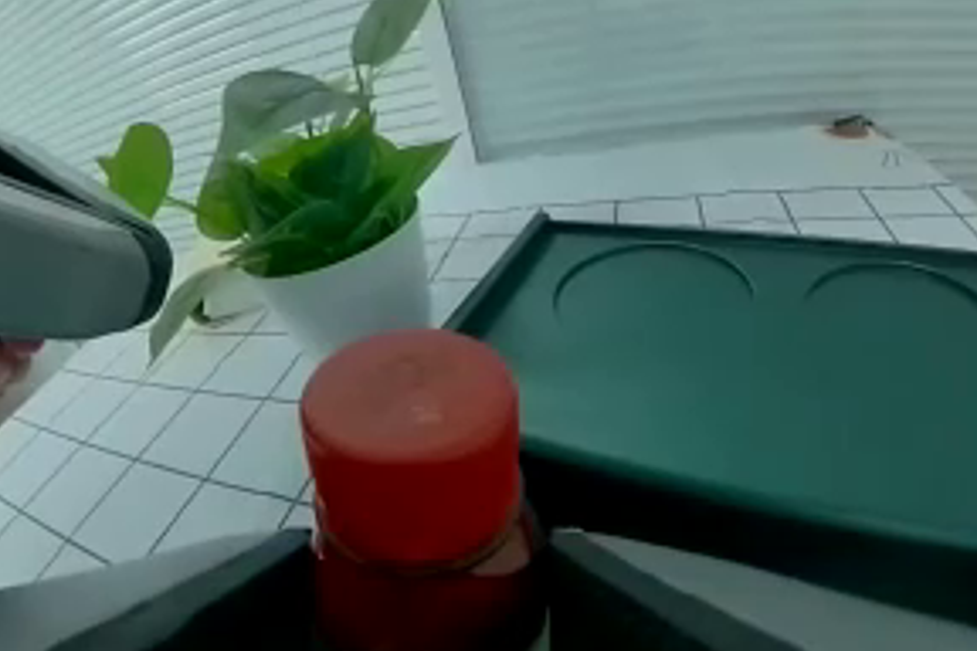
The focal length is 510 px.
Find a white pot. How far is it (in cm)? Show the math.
Location: (374, 289)
Endpoints: (285, 325), (427, 267)
Span in the image = sqrt((427 - 285)**2 + (325 - 267)**2) = 153 px
True span ~ 8.4 cm
Depth = focal length * true span / span in the image = 510 * 8.4 / 153 = 28.0 cm
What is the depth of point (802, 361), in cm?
15.3
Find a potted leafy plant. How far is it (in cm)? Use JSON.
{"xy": [293, 171], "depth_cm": 23.6}
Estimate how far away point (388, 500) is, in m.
0.075
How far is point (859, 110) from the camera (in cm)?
45.9
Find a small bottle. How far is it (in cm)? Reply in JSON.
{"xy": [412, 425], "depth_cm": 7.6}
